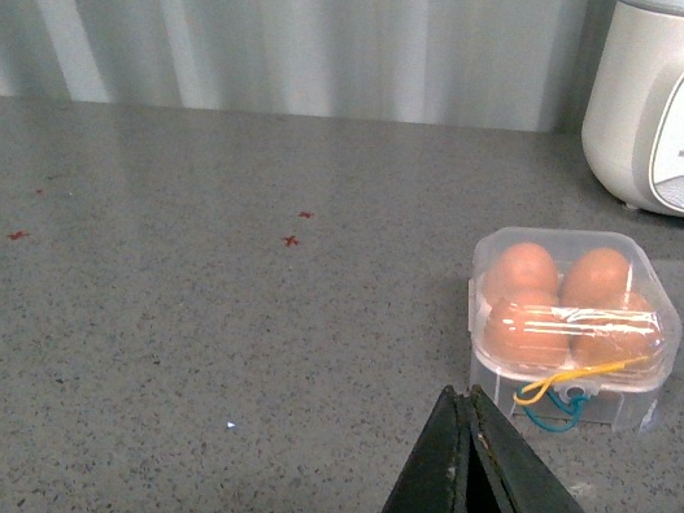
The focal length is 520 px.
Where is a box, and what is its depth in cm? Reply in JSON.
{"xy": [571, 307], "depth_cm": 24.4}
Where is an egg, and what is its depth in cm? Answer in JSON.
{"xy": [526, 268], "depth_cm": 28.3}
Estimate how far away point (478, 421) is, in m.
0.086
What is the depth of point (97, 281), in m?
0.354
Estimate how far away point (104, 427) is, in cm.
24.9
